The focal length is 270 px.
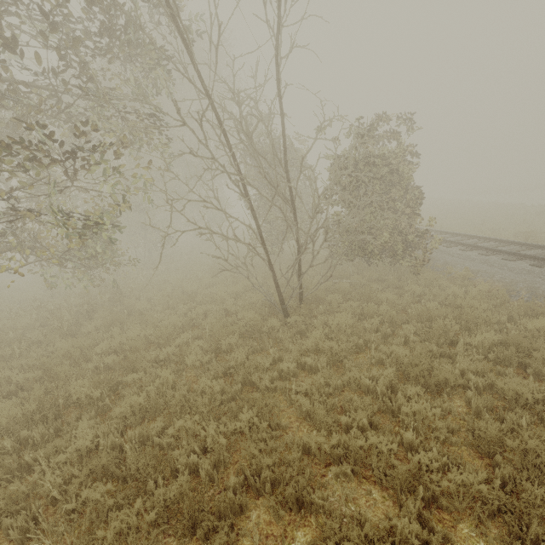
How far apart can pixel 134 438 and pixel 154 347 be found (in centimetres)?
298

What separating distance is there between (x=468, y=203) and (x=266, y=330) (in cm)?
3469

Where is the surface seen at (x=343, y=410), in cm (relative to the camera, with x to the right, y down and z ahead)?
(127, 246, 488)

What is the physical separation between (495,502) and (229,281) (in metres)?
10.6

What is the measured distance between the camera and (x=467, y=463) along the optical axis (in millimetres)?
3428

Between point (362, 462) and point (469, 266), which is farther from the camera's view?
point (469, 266)

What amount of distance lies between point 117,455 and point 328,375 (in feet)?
12.5

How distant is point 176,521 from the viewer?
126 inches

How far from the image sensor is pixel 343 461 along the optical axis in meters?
3.80

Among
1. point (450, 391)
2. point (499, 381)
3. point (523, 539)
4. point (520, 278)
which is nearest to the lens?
point (523, 539)

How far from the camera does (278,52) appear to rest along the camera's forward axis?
6230 millimetres

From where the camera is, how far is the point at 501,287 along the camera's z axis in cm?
832

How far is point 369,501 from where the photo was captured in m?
3.41

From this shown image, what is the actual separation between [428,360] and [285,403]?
9.20 ft

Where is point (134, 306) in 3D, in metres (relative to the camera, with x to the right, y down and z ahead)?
(-5.17, 1.26, 10.19)

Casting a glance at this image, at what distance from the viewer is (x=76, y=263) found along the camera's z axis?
369 inches

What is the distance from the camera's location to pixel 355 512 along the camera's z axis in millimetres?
3150

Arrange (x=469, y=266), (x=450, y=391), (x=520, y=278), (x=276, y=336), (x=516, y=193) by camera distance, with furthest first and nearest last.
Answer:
(x=516, y=193) > (x=469, y=266) > (x=520, y=278) > (x=276, y=336) > (x=450, y=391)

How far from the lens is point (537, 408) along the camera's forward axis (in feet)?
13.6

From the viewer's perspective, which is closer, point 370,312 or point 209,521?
point 209,521

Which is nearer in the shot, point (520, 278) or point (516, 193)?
point (520, 278)

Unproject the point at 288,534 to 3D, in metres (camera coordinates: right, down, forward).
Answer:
(0.18, 3.05, 3.18)

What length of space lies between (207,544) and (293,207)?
655cm
